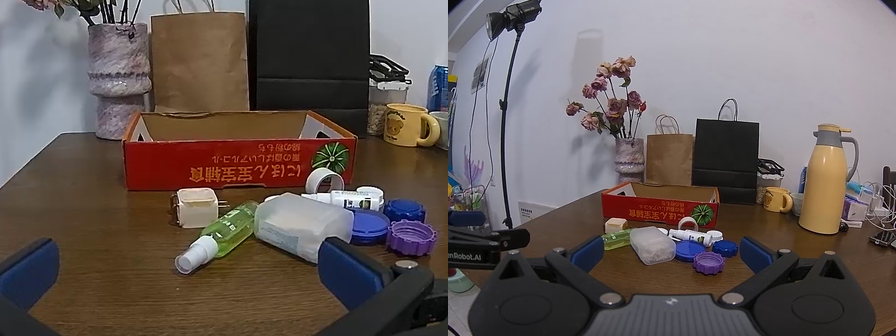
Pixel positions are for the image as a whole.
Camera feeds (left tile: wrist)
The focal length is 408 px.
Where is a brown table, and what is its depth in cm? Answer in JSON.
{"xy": [94, 267], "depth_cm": 36.3}
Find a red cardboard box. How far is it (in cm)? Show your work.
Location: (241, 158)
Endpoints: (123, 151), (356, 151)
Size in pixels = 356 − 123 = 233 px
True size ≈ 32.7 cm
Distance from the camera = focal length × true size ÷ size in pixels = 408 × 32.7 ÷ 233 = 57.3 cm
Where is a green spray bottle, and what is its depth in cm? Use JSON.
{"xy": [225, 232], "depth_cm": 37.6}
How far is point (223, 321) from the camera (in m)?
0.286
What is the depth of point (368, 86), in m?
0.819
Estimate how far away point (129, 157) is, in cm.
53.9
